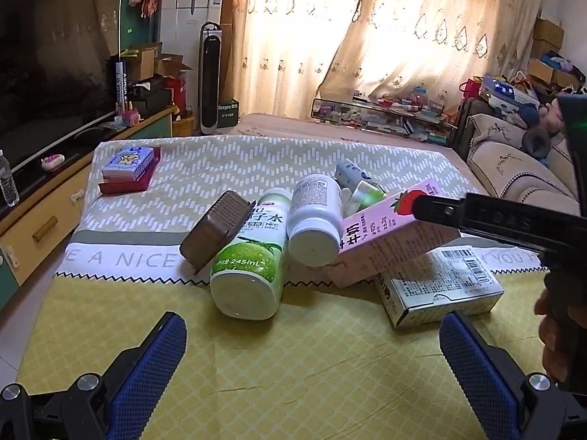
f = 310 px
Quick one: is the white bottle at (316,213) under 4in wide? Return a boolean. true
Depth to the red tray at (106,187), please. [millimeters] 349
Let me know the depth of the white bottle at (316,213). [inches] 9.6
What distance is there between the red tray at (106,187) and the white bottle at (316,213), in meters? 0.294
